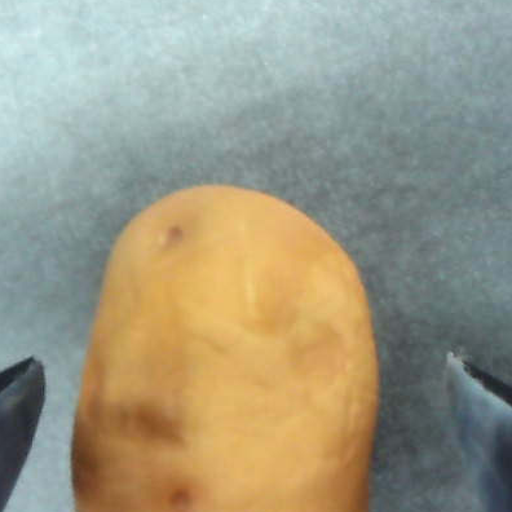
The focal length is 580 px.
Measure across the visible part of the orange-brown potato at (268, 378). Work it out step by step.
Real size ≈ 5.5 cm
Opposite edges: (82, 378), (378, 378)
Apparent size = 378 − 82 = 296 px
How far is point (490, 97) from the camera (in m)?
0.151
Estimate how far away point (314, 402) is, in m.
0.098
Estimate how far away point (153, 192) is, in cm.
15.8
